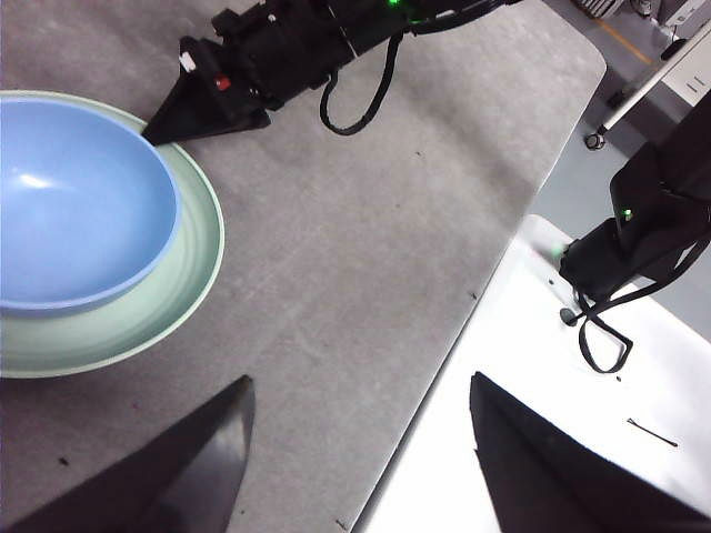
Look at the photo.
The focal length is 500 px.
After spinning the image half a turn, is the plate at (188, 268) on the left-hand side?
No

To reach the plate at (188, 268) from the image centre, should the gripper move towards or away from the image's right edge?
Away from

